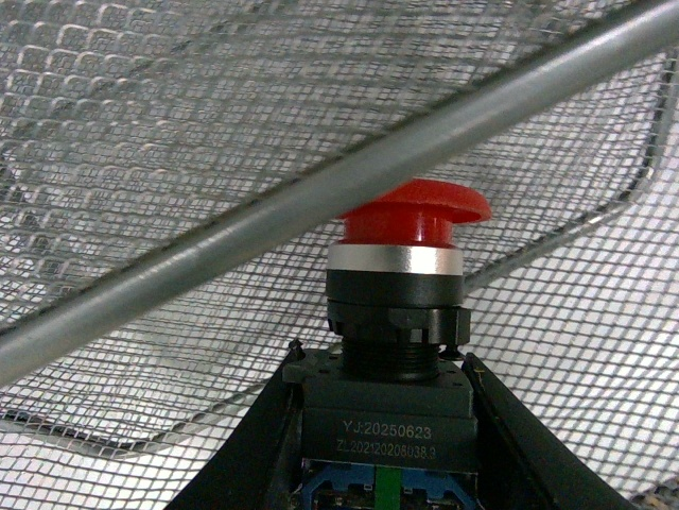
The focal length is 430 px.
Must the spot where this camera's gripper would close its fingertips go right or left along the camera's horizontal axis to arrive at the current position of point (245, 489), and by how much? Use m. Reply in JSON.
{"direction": "left", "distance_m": 0.022}

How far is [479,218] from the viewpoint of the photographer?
0.083 meters

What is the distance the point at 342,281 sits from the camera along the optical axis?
8.3cm

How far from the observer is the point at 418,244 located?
3.07 inches

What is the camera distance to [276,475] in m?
0.067

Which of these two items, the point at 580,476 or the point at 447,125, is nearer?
the point at 580,476

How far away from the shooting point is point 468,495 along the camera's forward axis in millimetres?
76

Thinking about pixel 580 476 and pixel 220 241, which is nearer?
pixel 580 476

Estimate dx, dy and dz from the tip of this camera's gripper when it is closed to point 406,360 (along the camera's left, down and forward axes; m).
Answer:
(-0.004, -0.003, -0.023)

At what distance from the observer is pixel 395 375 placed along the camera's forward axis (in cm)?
7.9

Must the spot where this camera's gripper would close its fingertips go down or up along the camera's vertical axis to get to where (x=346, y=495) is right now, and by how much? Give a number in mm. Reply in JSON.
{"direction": "down", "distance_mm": 22}

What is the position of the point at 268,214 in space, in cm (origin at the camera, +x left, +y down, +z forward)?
(1.4, -1.0, 8.8)

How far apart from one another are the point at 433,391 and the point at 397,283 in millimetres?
20

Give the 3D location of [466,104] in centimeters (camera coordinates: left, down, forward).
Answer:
(-2.6, -3.2, 8.7)

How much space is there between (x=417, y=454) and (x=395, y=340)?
2.0 centimetres

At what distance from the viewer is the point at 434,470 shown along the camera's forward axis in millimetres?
74

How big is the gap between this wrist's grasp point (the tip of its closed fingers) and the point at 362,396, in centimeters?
2.6

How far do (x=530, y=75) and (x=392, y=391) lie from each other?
7.0 cm

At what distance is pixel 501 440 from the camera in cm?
7.4

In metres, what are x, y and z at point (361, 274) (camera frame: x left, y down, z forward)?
(-0.004, 0.002, 0.080)

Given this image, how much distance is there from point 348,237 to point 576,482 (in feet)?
0.182

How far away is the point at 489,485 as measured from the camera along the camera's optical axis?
0.079 metres

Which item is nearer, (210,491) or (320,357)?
(210,491)

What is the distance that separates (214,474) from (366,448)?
0.026m

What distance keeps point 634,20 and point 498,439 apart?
0.092 m
